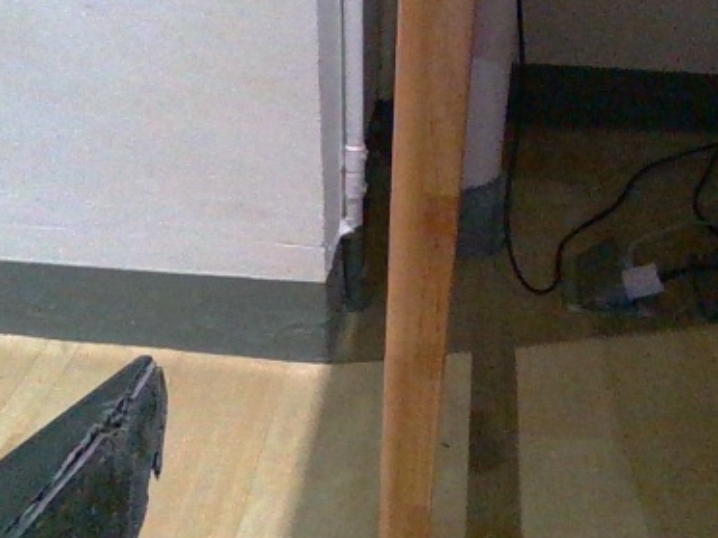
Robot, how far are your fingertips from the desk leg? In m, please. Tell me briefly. The desk leg lies roughly 0.294 m from the fingertips.
